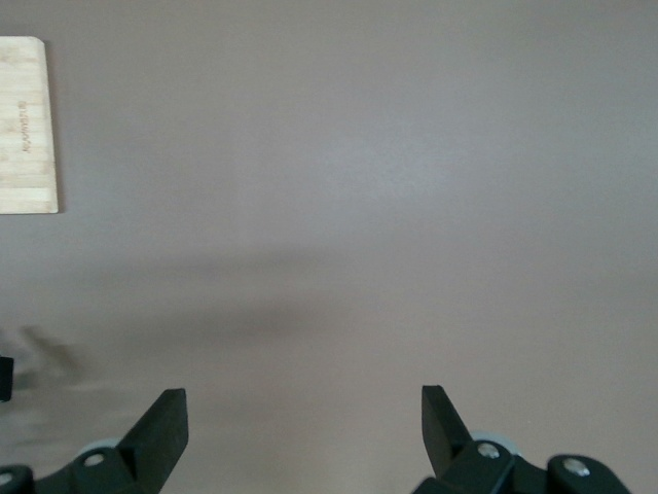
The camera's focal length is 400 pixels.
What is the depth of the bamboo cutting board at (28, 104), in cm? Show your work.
True size ~ 23.8 cm
Opposite edges: (28, 37), (28, 212)
Size in the image = 212 - 37 = 175 px
Distance from the camera = focal length * true size / size in the image = 400 * 23.8 / 175 = 54.4 cm
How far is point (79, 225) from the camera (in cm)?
57.7
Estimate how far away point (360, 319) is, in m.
0.598
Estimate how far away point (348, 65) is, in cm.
55.7
